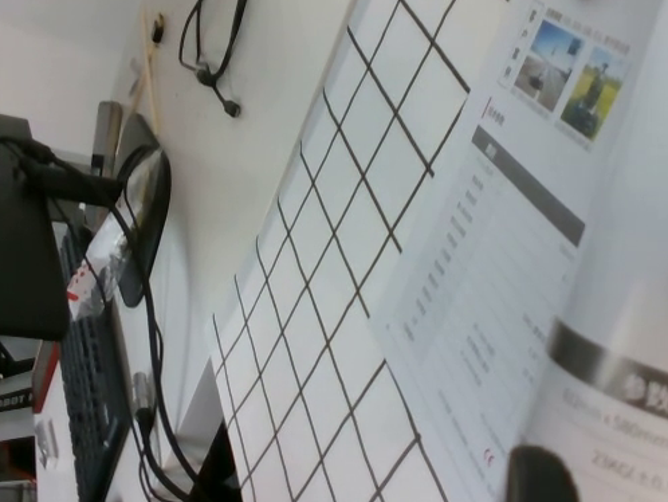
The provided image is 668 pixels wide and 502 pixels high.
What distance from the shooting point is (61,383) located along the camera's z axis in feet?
3.282

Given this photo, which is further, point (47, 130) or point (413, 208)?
point (47, 130)

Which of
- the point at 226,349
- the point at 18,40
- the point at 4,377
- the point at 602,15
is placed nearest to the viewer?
the point at 602,15

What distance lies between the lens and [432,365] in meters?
0.328

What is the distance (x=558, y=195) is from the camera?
27.5 centimetres

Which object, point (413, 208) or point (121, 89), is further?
point (121, 89)

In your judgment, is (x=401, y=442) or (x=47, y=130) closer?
(x=401, y=442)

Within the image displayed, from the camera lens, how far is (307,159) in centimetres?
47.0

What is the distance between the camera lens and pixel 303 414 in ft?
1.409

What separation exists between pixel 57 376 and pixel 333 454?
28.29 inches

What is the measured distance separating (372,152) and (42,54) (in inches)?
38.59

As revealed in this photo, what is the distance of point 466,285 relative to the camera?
31.4 centimetres

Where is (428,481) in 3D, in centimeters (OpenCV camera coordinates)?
(3.8, 9.3, 32.2)

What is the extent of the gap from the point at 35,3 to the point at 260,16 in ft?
2.449

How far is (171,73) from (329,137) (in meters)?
0.367

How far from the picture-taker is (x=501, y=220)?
0.986 feet

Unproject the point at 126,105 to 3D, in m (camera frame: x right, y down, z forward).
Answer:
(-0.226, -0.159, 0.915)

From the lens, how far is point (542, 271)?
10.86 inches

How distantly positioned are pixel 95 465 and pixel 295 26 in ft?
1.537

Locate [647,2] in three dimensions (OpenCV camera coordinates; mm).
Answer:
(97, -77, 255)

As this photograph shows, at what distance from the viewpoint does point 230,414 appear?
0.521 metres

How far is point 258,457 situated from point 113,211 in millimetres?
356

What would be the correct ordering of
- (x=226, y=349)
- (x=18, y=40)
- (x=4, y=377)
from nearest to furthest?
(x=226, y=349) < (x=18, y=40) < (x=4, y=377)
